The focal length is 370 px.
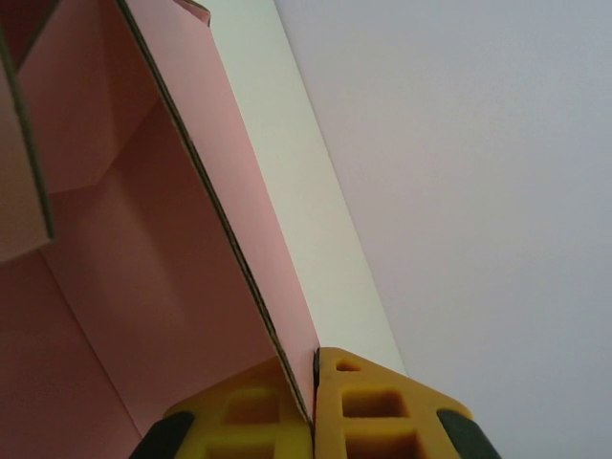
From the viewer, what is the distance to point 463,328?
52.8 centimetres

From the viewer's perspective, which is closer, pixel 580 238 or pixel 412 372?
pixel 580 238

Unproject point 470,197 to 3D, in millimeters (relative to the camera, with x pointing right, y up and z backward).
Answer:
(202, 39, -459)

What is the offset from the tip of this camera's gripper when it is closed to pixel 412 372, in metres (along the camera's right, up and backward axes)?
(0.163, -0.189, -0.488)

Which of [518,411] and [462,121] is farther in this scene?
[518,411]

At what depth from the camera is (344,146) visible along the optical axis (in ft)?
1.61

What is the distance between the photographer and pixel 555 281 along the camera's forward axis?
46.2cm

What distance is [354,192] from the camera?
1.668 feet

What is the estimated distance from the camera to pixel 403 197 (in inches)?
19.20

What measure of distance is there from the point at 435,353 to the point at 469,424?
0.55 metres

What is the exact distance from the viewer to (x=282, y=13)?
463 millimetres

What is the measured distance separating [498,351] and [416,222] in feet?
0.73

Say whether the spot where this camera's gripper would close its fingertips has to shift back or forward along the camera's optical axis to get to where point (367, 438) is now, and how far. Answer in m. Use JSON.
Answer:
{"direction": "back", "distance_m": 0.034}

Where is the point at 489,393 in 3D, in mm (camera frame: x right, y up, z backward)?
(270, -245, -551)

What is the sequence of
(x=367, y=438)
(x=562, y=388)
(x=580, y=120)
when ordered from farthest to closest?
(x=562, y=388), (x=580, y=120), (x=367, y=438)

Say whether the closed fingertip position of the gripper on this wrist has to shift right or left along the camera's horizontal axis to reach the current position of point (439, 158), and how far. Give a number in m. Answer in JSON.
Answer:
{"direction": "right", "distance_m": 0.160}

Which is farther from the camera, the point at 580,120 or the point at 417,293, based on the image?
the point at 417,293

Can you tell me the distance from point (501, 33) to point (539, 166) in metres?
0.15

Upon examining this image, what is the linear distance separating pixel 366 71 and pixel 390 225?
19.9 cm

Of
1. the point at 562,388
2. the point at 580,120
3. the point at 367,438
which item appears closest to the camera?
the point at 367,438

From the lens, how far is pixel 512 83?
40.8 cm

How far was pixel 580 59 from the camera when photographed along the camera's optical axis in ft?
1.25

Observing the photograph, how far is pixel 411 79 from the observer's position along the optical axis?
43.7 centimetres

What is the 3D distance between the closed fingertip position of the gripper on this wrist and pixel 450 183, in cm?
41.8

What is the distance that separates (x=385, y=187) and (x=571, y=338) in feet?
1.02

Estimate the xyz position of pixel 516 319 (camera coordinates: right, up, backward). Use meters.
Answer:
(0.281, -0.122, -0.497)

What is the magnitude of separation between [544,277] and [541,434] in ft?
0.86
